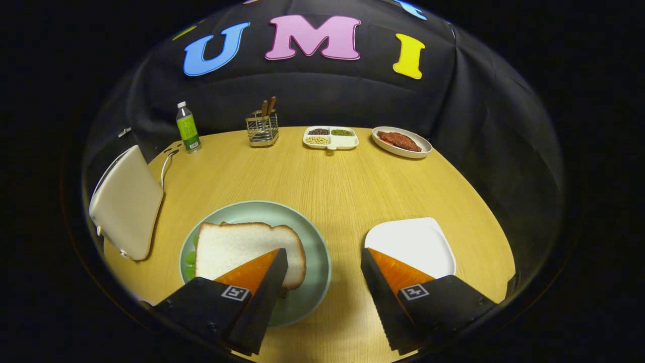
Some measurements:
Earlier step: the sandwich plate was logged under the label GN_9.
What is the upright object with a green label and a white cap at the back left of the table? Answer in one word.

Bottle

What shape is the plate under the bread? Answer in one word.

Round

What depth would a depth sensor at the camera report for the pale green plate at pixel (314, 236) (centimetres)? Use a full sentence.

The image puts the pale green plate at pixel (314, 236) at a depth of 20.2 centimeters.

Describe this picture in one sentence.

A two-fingered gripper with orange pads reaches over a wooden table holding a sandwich on a plate, an empty white dish, a bottle and other food, with colorful letters on a dark cloth behind.

Of the point at (301, 258) and the white tray at pixel (413, 242), which sits deeper in the scene? Use a full sentence.

Of the point at (301, 258) and the white tray at pixel (413, 242), the more remote from the camera is the white tray at pixel (413, 242).

Relative to the point at (227, 183), how far back does the point at (379, 100) sit (centimetres)? Use a full sentence.

The camera's distance to the point at (379, 100) is greater than its distance to the point at (227, 183) by 26.1 centimeters.

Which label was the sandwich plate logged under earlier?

GN_9

